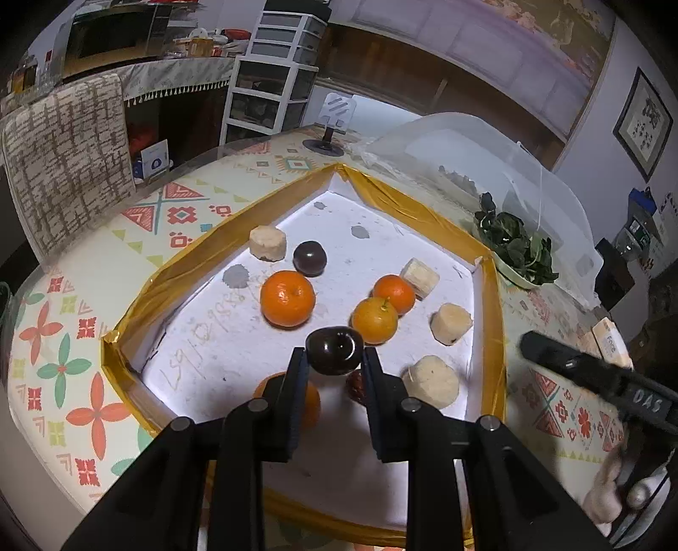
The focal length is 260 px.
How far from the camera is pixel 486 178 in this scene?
50.2 centimetres

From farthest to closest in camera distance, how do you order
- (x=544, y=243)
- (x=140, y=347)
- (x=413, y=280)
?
(x=544, y=243) → (x=413, y=280) → (x=140, y=347)

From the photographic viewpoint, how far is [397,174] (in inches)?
17.53

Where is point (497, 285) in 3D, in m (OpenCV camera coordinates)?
(0.169, -0.002, 0.237)

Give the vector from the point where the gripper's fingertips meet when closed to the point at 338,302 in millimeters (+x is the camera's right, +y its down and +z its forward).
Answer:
(2, -23, 74)

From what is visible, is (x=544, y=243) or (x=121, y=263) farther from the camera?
(x=544, y=243)

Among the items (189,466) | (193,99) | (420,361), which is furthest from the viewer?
(193,99)

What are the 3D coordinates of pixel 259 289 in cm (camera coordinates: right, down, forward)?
(-5.7, 0.1, 18.8)

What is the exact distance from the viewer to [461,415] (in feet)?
0.553

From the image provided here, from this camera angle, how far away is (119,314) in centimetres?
13.5

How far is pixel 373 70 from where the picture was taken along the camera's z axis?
3.696 feet

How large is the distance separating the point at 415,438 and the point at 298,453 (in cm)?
8.8

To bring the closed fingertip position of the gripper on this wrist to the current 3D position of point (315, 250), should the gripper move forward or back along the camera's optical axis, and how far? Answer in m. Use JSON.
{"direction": "forward", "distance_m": 0.074}

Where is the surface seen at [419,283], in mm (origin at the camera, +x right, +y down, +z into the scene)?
(74, -4, 224)

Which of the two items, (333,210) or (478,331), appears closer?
(478,331)

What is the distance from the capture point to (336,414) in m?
0.145

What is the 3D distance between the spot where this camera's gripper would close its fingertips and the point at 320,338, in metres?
0.024

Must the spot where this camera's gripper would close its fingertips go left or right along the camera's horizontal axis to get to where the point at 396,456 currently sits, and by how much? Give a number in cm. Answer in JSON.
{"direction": "right", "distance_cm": 1.8}

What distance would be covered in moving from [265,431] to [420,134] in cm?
54.0

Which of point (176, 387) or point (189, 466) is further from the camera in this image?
point (176, 387)

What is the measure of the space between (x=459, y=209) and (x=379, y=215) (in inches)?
9.78

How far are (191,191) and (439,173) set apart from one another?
18.11 inches

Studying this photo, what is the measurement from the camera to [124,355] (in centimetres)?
9.7

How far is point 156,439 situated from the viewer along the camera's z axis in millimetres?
55

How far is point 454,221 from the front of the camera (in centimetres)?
41.3

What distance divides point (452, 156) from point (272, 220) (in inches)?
17.90

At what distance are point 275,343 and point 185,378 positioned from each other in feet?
0.208
